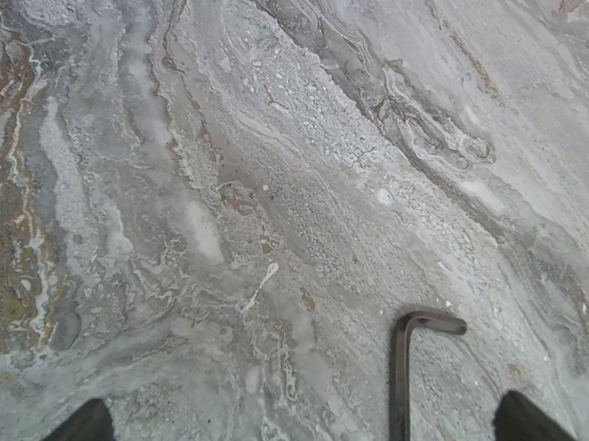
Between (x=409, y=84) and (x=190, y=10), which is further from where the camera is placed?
(x=409, y=84)

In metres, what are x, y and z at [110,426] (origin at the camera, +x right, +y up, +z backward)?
(-0.044, -0.046, -0.098)

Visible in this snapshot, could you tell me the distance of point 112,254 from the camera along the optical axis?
189 millimetres

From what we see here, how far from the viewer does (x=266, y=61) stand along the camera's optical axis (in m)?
0.254

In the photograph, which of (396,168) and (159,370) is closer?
(159,370)

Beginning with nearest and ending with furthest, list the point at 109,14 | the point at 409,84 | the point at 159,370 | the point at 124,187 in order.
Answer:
1. the point at 159,370
2. the point at 124,187
3. the point at 109,14
4. the point at 409,84

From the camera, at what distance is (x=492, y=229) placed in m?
0.267

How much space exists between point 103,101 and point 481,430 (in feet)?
0.865

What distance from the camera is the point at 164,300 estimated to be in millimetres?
189

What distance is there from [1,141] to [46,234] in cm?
5.0

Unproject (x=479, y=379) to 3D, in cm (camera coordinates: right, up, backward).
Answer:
(10.6, -8.4, -22.7)

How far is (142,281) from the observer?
18.9 centimetres

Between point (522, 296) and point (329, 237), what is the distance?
0.450 ft

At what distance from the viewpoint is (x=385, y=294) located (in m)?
0.226

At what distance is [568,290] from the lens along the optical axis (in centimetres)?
27.0

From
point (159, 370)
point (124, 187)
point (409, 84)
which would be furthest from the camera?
point (409, 84)

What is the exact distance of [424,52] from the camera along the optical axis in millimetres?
308

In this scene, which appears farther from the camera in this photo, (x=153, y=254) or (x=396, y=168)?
(x=396, y=168)

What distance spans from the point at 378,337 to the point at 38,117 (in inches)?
8.13

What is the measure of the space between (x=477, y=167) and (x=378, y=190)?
0.296 ft

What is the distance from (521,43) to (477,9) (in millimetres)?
52

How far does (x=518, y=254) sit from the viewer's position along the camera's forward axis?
10.49 inches

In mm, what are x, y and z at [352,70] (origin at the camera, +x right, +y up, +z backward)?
(42, 102, -276)
